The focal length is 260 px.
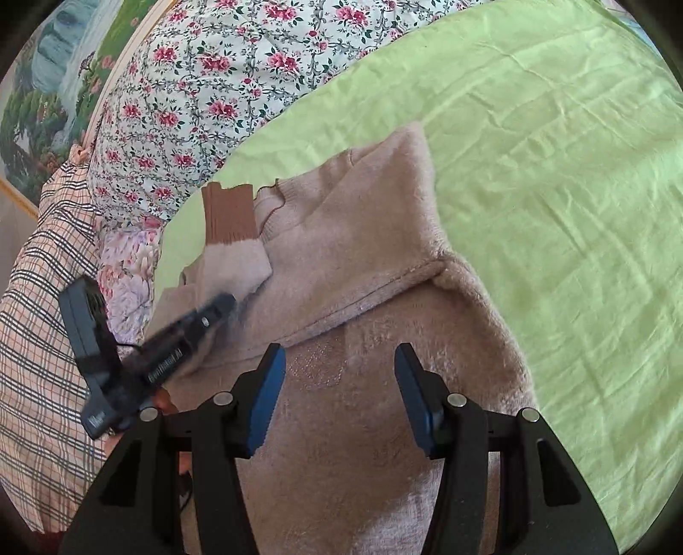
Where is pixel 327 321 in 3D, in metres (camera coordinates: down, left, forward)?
(0.028, 0.009, 0.194)

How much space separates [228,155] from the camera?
0.467 meters

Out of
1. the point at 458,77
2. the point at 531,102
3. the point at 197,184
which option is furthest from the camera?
the point at 197,184

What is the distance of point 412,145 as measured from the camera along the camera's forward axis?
0.197 m

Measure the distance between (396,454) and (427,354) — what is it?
0.055 meters

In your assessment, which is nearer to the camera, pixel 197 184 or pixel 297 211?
pixel 297 211

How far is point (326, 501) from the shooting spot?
4.82 inches

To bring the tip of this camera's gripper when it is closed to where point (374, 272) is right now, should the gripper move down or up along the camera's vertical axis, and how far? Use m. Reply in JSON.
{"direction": "up", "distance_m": 0.045}

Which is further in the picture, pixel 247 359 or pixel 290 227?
pixel 290 227

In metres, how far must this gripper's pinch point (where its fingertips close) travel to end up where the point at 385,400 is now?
0.036

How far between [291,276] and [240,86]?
37.7cm

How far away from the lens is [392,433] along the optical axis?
0.119 metres

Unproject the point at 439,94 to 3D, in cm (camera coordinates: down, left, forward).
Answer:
(-21.1, -11.2, 22.2)

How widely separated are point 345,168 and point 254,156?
23.4 cm

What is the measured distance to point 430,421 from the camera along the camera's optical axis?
0.070 metres

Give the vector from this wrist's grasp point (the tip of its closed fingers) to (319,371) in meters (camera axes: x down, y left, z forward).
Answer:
(0.028, 0.015, 0.057)

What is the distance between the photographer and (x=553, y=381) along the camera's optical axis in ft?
0.283

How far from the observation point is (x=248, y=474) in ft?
0.580

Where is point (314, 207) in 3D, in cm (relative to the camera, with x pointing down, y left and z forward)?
(-8.4, 2.7, 28.3)

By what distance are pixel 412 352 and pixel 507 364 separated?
4.5 cm

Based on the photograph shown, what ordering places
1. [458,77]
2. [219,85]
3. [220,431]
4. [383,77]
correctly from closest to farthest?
[220,431] < [458,77] < [383,77] < [219,85]

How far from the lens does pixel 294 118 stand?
0.364 meters

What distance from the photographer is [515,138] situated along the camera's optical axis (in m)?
0.152

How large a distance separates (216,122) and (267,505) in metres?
0.577

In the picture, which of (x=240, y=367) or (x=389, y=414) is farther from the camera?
(x=240, y=367)

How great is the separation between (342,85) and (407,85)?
0.114 metres

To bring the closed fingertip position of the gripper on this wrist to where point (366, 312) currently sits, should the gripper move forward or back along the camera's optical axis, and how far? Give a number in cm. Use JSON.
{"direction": "forward", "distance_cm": 4.7}
